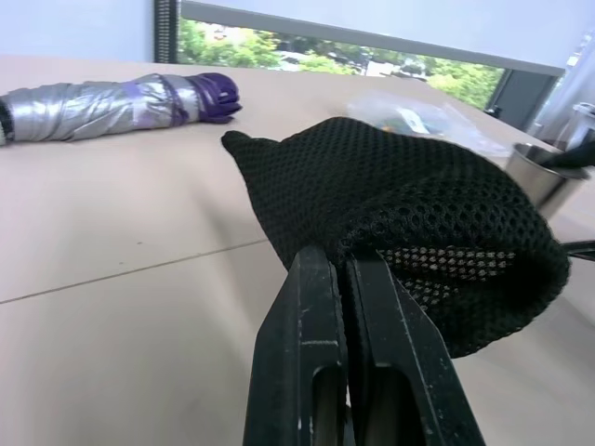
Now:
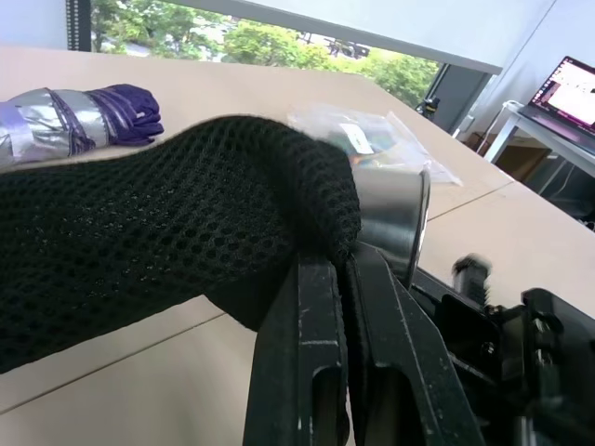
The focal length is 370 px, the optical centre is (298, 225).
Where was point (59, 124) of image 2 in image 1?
[165, 97]
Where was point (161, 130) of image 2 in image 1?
[237, 108]
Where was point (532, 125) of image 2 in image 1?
out of view
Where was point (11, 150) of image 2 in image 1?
[132, 116]
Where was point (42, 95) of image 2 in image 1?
[153, 76]
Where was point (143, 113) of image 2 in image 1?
[226, 93]
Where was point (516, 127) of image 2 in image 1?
[591, 130]
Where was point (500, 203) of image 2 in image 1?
hidden
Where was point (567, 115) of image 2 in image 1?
out of view
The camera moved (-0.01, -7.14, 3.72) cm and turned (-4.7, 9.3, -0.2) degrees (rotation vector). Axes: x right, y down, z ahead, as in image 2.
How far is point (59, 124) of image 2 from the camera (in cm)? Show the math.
Same point in image 1: (165, 97)
Lens distortion: small
With the camera's turn undone = (165, 97) rotated by (4.7, -9.3, 0.2) degrees = (87, 50)
Parallax in y = 50 - 124 = -74 px
Pixels from centre = 50 - 225 = -175 px
Depth = (focal length × move down - pixels from centre × move ahead) / parallax = (370 × (-7.14) - (-175) × 3.72) / (-74) = (-2641.8 - (-651)) / (-74) = -1990.8 / (-74) = 26.9 cm
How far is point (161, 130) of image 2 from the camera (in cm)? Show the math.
Same point in image 1: (237, 108)
Lens distortion: small
With the camera's turn undone = (237, 108) rotated by (4.7, -9.3, 0.2) degrees = (171, 67)
Parallax in y = 67 - 130 = -63 px
Pixels from centre = 67 - 225 = -158 px
Depth = (focal length × move down - pixels from centre × move ahead) / parallax = (370 × (-7.14) - (-158) × 3.72) / (-63) = (-2641.8 - (-587.76)) / (-63) = -2054.04 / (-63) = 32.6 cm
